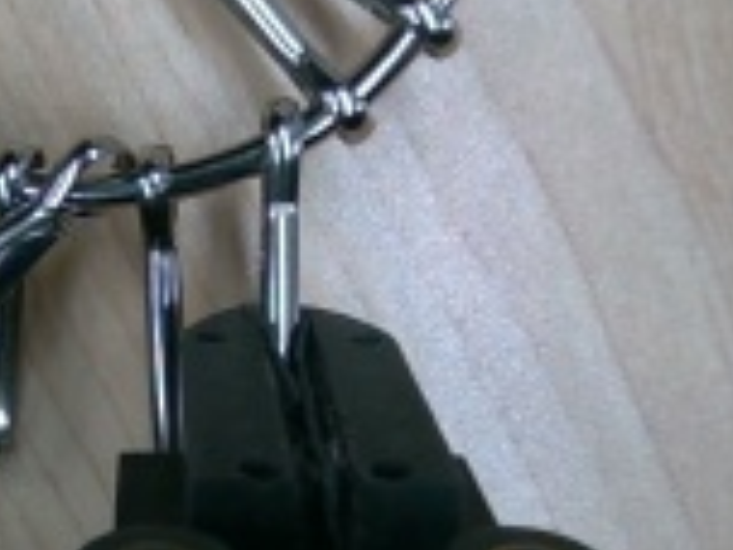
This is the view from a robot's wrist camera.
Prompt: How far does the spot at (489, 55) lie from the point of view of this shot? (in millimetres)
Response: 123 millimetres

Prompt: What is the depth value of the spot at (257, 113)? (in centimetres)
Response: 11.9 centimetres

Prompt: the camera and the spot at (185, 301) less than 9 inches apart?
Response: yes

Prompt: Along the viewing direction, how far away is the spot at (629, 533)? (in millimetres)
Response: 132 millimetres

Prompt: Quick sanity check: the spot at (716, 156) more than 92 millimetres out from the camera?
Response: yes

